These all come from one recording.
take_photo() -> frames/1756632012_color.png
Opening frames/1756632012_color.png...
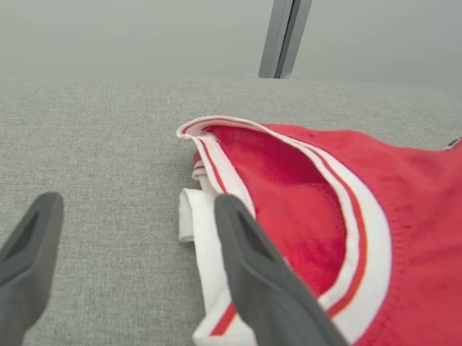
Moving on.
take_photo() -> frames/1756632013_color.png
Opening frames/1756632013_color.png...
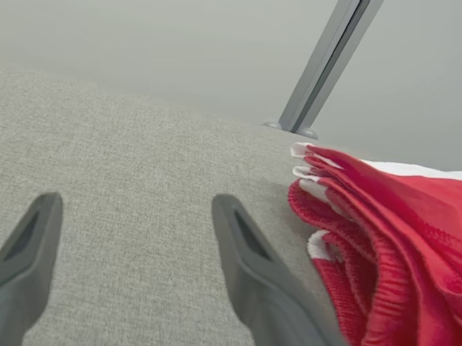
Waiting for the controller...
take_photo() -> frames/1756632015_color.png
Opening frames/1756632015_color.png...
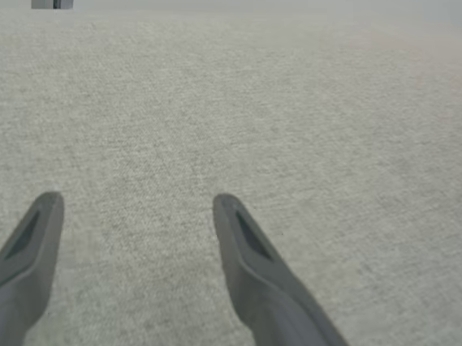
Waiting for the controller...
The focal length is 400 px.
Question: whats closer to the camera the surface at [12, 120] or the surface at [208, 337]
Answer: The surface at [208, 337] is closer to the camera.

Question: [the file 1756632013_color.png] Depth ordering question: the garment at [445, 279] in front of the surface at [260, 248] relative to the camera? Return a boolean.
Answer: false

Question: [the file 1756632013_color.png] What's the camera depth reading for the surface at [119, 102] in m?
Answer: I'd estimate 0.349 meters.

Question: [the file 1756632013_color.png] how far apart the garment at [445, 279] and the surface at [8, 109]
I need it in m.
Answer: Around 0.291 meters.

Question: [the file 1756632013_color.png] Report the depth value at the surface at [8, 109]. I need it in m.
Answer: Roughly 0.281 meters from the viewpoint.

